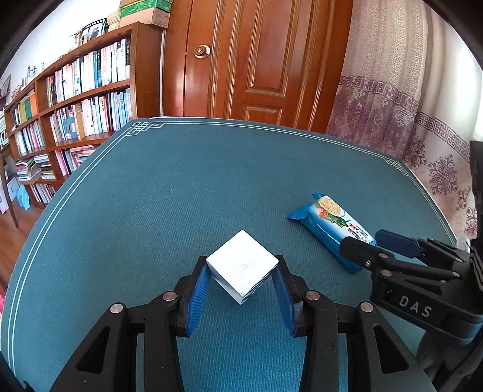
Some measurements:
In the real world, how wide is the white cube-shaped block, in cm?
Roughly 3.1 cm
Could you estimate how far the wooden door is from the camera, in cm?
Roughly 62.0 cm
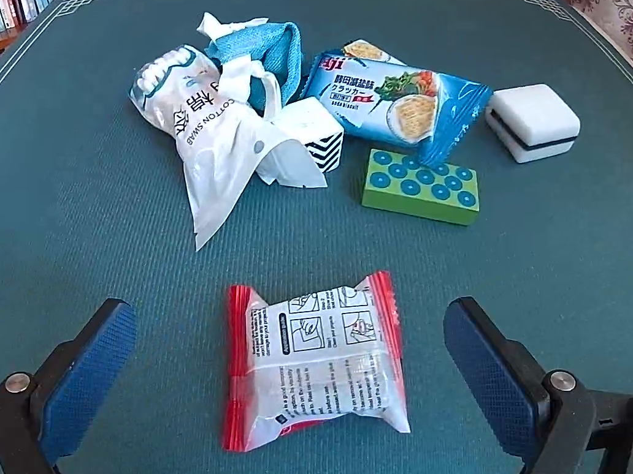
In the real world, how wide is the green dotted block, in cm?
Roughly 2.6 cm
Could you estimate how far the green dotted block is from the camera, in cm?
Roughly 18.1 cm
